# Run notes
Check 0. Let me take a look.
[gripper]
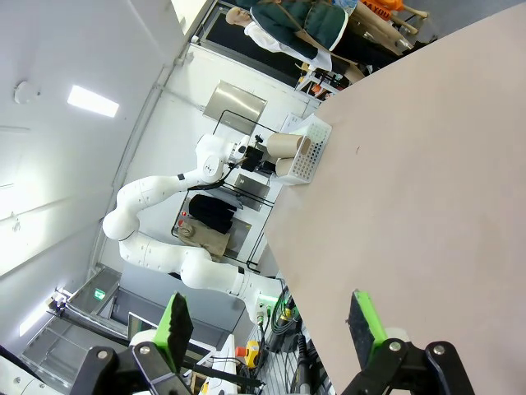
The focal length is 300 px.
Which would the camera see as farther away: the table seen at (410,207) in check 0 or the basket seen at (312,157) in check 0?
basket
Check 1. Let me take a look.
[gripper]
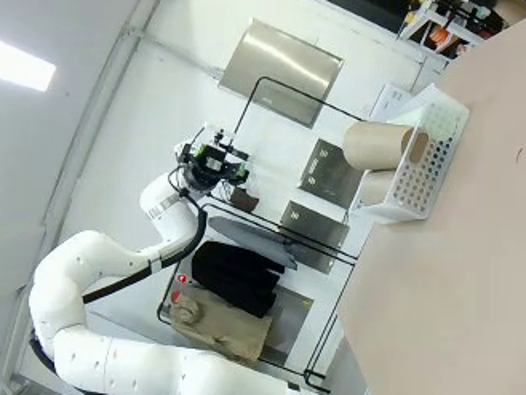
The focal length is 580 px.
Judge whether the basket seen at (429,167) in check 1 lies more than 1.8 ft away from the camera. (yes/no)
yes
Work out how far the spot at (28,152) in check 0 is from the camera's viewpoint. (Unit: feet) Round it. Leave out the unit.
5
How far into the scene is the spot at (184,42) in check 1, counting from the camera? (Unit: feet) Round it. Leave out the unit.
14
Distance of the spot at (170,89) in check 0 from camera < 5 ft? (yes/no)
no
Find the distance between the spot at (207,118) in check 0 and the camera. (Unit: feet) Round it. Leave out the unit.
13
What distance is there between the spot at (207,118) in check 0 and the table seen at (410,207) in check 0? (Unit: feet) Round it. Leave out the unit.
13
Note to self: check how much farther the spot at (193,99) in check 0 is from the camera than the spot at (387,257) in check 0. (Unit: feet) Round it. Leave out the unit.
12
